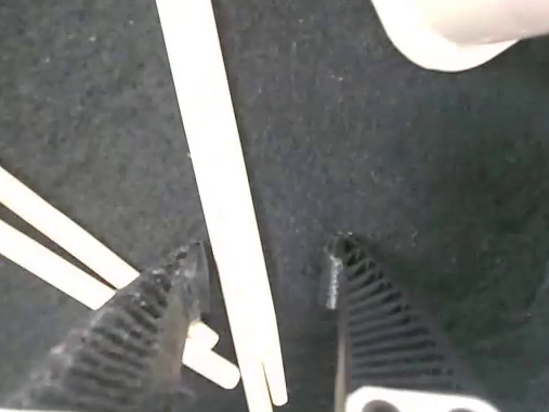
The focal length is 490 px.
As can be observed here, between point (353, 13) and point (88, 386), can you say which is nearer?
point (88, 386)

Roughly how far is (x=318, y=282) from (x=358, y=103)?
0.152 feet

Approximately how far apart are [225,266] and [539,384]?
0.098 m

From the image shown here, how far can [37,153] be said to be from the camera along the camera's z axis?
0.345 ft

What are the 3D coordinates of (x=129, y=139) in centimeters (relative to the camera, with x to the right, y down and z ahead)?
(-3.3, -1.5, 11.0)

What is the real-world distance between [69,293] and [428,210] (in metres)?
0.091

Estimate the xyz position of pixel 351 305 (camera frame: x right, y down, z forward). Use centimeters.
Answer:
(1.6, 2.0, 10.3)

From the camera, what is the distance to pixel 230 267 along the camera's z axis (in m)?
0.125

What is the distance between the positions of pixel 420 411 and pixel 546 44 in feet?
0.318

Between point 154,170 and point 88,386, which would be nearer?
point 88,386

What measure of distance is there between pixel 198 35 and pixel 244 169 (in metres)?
0.032

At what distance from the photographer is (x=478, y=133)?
0.418 feet

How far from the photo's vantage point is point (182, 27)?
0.352 feet

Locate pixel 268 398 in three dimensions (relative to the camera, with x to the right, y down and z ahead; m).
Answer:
(-0.002, 0.053, 0.138)

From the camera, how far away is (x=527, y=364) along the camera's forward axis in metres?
0.146

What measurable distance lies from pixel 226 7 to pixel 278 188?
0.044m

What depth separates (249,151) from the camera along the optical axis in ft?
0.384

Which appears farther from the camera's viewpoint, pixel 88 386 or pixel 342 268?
pixel 342 268

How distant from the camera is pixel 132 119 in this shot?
4.32 inches

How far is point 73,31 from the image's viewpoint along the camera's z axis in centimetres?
10.3

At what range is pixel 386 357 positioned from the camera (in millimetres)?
91
